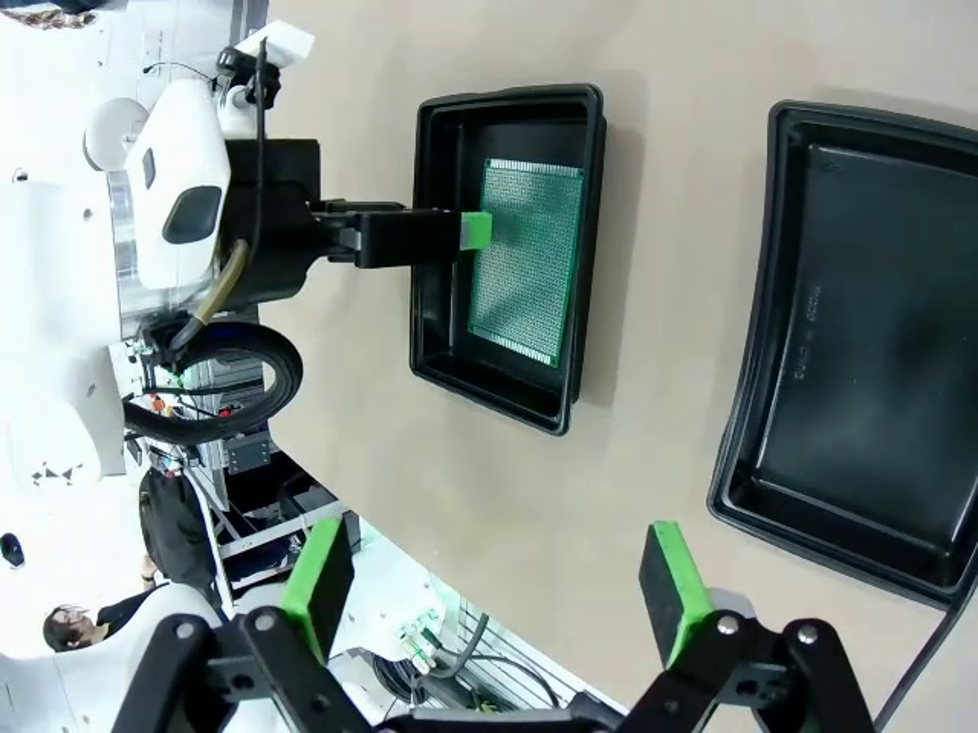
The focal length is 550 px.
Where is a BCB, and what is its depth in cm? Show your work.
Location: (527, 260)
Edge pixels: (514, 350), (536, 163)
Size in pixels = sqrt((536 - 514)^2 + (350 - 163)^2) = 188 px
Real size ≈ 12.0 cm
Distance = focal length * real size / size in pixels = 550 * 12.0 / 188 = 35.1 cm
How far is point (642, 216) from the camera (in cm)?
27.1
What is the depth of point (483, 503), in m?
0.411
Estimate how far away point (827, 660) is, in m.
0.077
